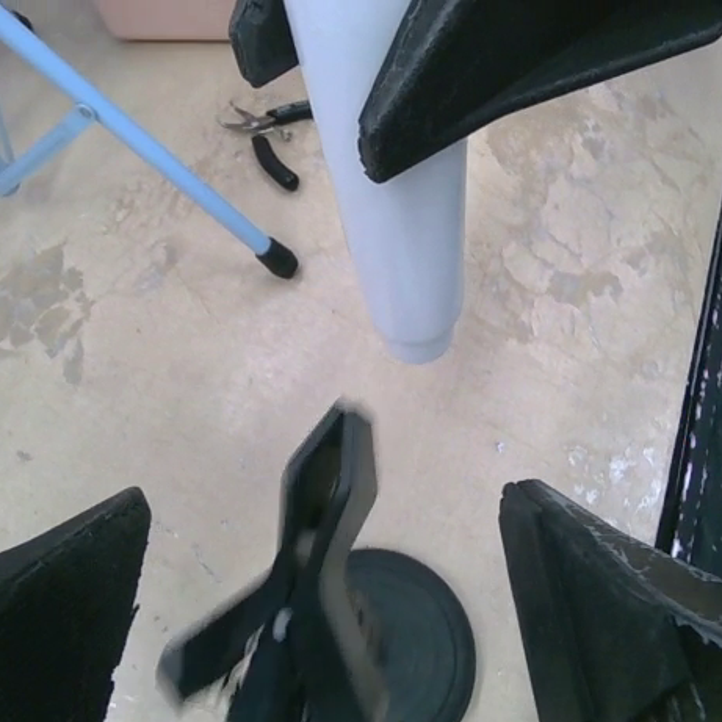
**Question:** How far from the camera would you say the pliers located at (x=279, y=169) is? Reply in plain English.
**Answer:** Along the camera's viewing axis, the pliers located at (x=279, y=169) is 48.6cm out.

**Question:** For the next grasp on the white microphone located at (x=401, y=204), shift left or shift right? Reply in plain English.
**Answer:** The white microphone located at (x=401, y=204) is positioned to the gripper's right.

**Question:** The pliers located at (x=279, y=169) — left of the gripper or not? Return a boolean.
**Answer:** True

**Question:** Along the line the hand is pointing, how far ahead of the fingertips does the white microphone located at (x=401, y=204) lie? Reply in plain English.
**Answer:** Depth-wise, along the approach, the white microphone located at (x=401, y=204) lies in front of the fingers by 4.4cm.

